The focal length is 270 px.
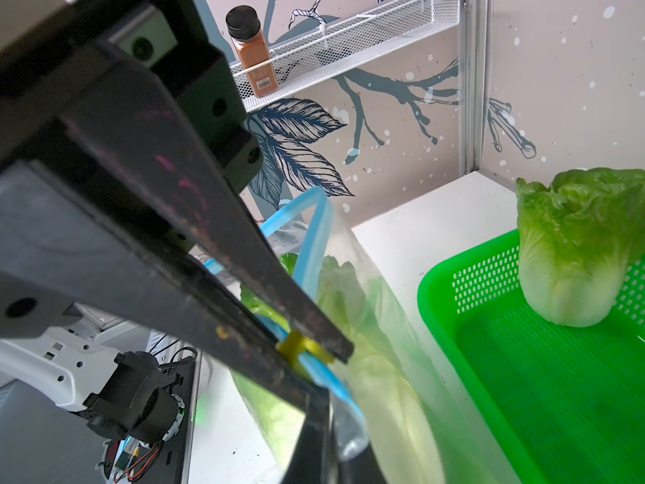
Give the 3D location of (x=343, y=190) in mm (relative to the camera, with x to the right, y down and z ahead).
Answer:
(54, -122, 677)

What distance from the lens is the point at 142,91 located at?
0.060 m

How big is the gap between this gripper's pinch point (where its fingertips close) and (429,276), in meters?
0.312

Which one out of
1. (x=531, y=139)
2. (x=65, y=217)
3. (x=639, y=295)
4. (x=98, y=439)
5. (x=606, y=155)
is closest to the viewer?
(x=65, y=217)

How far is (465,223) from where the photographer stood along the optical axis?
55.1cm

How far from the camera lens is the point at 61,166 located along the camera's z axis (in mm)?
62

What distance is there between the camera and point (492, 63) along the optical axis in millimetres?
560

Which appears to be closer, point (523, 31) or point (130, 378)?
point (130, 378)

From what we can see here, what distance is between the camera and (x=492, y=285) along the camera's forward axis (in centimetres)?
39.3

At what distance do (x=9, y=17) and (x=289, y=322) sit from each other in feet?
0.296

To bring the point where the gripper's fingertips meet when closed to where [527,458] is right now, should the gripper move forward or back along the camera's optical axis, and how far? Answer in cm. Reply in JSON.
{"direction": "forward", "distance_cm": 12.5}

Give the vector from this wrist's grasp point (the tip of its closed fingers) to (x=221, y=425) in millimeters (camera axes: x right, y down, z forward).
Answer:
(-157, 212, 327)

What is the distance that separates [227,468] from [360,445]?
422mm

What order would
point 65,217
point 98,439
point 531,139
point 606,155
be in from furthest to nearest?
1. point 531,139
2. point 98,439
3. point 606,155
4. point 65,217

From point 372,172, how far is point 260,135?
280mm

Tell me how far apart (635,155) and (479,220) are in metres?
0.228

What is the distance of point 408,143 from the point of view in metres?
0.654

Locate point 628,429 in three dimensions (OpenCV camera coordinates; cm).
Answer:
(31.5, 18.0, 27.2)

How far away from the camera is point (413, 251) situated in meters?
0.544

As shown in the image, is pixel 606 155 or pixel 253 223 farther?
pixel 606 155

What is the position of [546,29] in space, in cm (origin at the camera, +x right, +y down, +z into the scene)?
(37.6, -33.1, 44.0)

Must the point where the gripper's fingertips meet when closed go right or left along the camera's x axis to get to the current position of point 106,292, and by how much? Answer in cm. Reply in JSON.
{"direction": "left", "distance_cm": 4.8}

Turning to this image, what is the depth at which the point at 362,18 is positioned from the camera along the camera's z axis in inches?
18.22

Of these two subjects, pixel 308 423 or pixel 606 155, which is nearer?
pixel 308 423

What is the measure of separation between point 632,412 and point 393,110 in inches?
22.61

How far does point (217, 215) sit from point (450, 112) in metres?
0.720

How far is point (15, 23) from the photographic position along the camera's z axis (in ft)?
0.203
